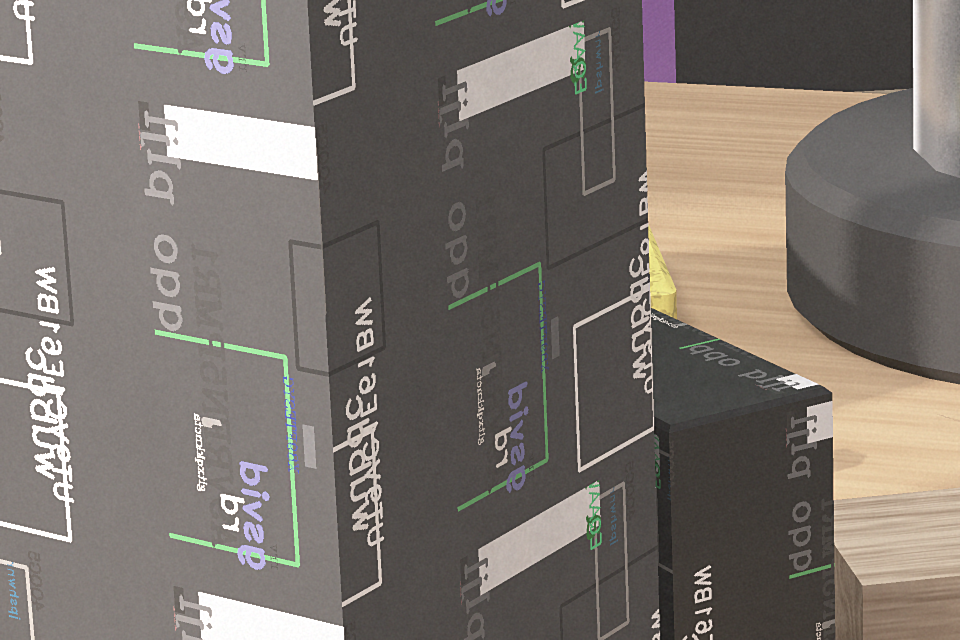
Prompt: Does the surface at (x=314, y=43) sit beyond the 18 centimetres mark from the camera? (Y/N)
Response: Y

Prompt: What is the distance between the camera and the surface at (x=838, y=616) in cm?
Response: The camera is 58.3 centimetres from the surface at (x=838, y=616).

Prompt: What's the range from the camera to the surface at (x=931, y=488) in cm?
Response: Roughly 70.3 centimetres from the viewpoint.

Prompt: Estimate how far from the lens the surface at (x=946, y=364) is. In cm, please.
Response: 75.3 centimetres, roughly.

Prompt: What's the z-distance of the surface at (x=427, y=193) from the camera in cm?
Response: Somewhere near 43.4 centimetres.

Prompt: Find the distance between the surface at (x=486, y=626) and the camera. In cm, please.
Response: 45.9 centimetres from the camera.

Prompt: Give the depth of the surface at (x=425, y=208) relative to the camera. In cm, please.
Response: The camera is 43.4 centimetres from the surface at (x=425, y=208).

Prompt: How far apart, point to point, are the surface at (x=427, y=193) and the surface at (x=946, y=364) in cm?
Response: roughly 33.6 centimetres

